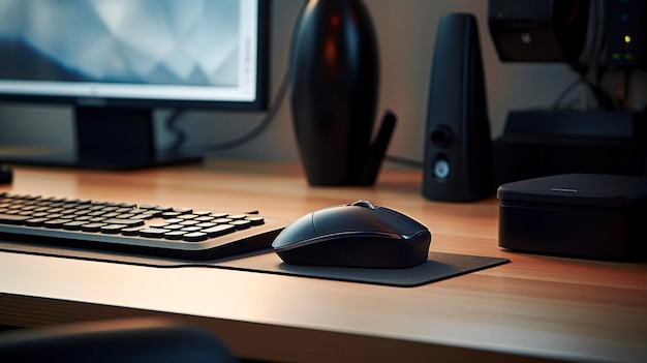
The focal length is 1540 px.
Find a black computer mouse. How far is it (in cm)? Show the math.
Location: (355, 238)
Edges: (274, 240), (429, 238)
Apparent size = sqrt((429 - 274)**2 + (240 - 238)**2) = 155 px
Actual size ~ 10.9 cm
Depth = focal length * actual size / apparent size = 1540 * 10.9 / 155 = 108.3 cm
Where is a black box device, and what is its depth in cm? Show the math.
Location: (576, 216)
Edges: (499, 213), (646, 218)
Apparent size = sqrt((646 - 499)**2 + (218 - 213)**2) = 147 px
Actual size ~ 10.9 cm
Depth = focal length * actual size / apparent size = 1540 * 10.9 / 147 = 114.2 cm
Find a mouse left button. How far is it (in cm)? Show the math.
Location: (296, 232)
Edges: (272, 246), (312, 223)
Apparent size = sqrt((312 - 272)**2 + (246 - 223)**2) = 46 px
Actual size ~ 3.3 cm
Depth = focal length * actual size / apparent size = 1540 * 3.3 / 46 = 110.5 cm
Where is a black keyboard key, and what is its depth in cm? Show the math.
Location: (124, 221)
Edges: (102, 220), (143, 222)
Apparent size = sqrt((143 - 102)**2 + (222 - 220)**2) = 41 px
Actual size ~ 3.1 cm
Depth = focal length * actual size / apparent size = 1540 * 3.1 / 41 = 116.4 cm
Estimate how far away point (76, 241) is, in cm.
116.0
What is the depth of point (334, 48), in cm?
156.5
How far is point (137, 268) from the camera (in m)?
1.092
